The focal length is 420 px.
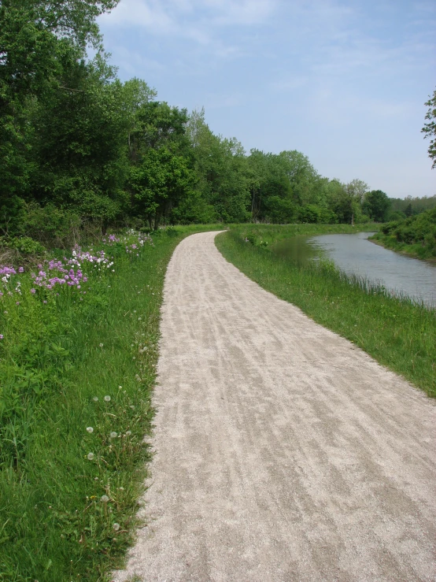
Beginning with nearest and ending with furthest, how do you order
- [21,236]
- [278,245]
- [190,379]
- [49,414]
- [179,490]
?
[179,490], [49,414], [190,379], [21,236], [278,245]

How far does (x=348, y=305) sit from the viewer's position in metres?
8.48

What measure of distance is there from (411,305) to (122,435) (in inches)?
294

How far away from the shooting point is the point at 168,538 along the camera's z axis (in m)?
2.45

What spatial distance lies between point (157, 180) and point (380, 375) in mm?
22252

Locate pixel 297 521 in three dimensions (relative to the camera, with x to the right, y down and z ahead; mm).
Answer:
(482, 1406, 2574)

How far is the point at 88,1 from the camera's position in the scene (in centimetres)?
2000

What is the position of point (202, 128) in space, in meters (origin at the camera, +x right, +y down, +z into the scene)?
(-2.27, -24.01, 62.53)

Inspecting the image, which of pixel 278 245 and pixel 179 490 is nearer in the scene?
pixel 179 490

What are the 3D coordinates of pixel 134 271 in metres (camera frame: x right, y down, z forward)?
(-2.36, -0.56, 12.01)

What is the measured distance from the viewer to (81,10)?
2011 cm

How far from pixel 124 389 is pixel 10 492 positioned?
1.51 m

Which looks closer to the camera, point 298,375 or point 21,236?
point 298,375

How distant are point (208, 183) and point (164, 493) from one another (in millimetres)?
63605

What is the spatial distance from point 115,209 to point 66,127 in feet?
18.2

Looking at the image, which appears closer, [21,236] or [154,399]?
[154,399]

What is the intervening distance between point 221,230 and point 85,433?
144ft

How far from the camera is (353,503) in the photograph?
2727mm

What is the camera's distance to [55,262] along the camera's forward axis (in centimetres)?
851

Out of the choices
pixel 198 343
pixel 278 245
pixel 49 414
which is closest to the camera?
pixel 49 414

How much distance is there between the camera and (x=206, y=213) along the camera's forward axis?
56000mm

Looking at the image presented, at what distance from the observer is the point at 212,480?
2971 millimetres

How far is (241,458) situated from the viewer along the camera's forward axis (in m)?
3.22
